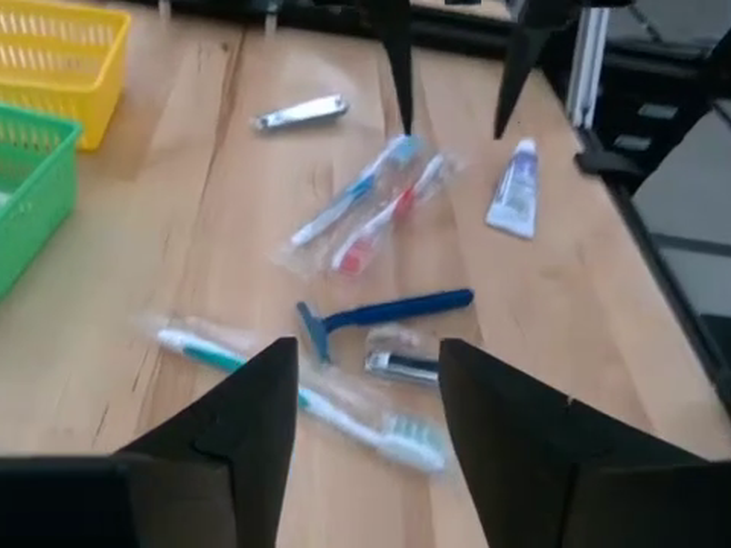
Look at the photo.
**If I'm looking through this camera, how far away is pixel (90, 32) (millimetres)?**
369 mm

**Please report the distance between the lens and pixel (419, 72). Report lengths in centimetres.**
51.2 cm

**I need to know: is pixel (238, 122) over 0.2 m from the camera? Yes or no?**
yes

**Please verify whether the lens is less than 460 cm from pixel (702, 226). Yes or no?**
yes

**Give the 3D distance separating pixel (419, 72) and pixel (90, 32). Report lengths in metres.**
0.306 m

